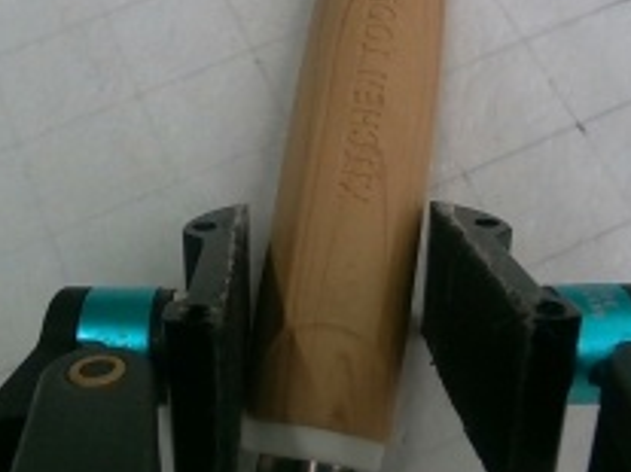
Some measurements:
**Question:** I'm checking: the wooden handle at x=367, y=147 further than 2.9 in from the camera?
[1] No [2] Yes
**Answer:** [2] Yes

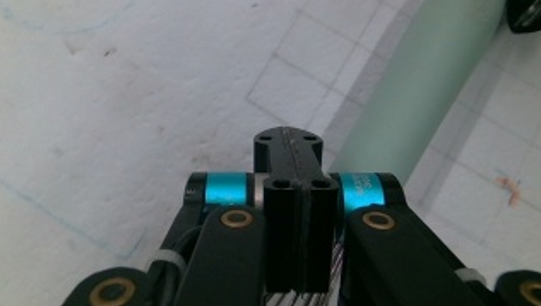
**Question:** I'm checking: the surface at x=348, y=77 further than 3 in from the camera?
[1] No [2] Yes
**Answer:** [2] Yes

